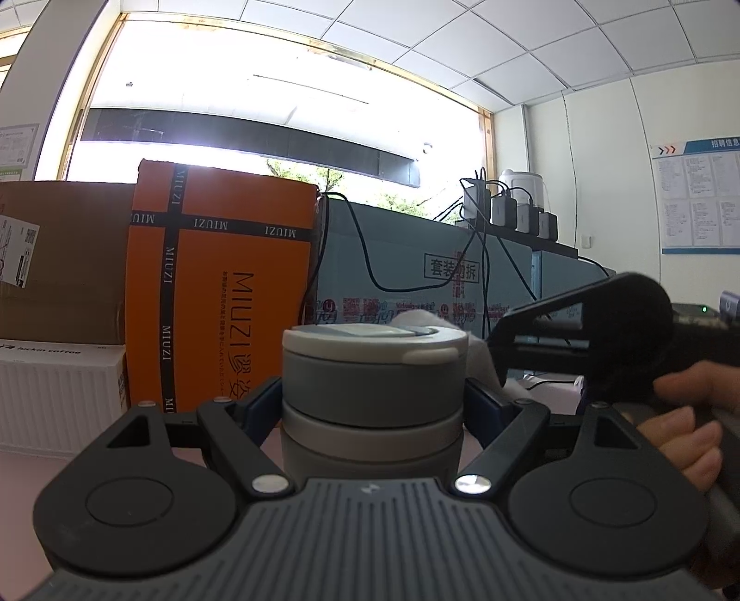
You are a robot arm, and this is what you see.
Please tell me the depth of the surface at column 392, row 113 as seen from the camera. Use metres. 3.249 m
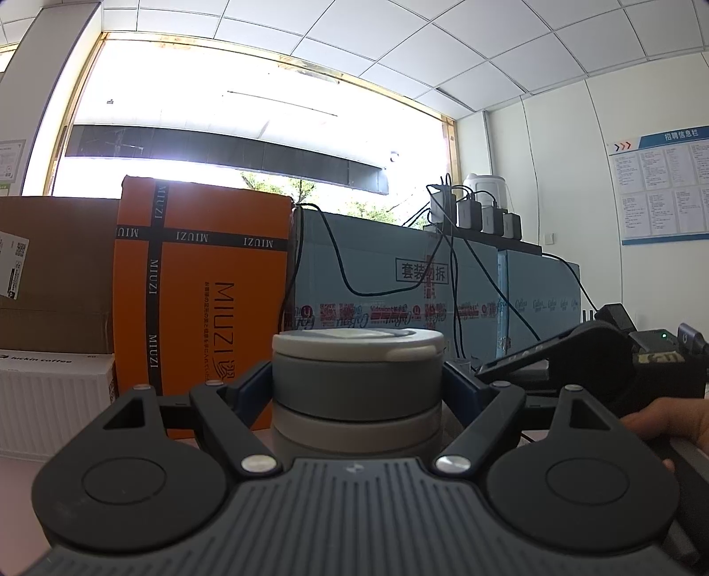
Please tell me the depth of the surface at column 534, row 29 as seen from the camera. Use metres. 1.524 m
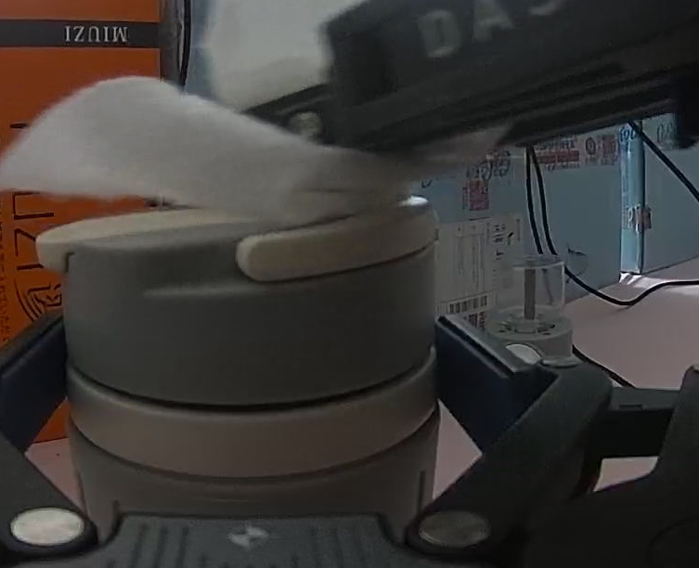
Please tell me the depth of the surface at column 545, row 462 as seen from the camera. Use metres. 0.080 m
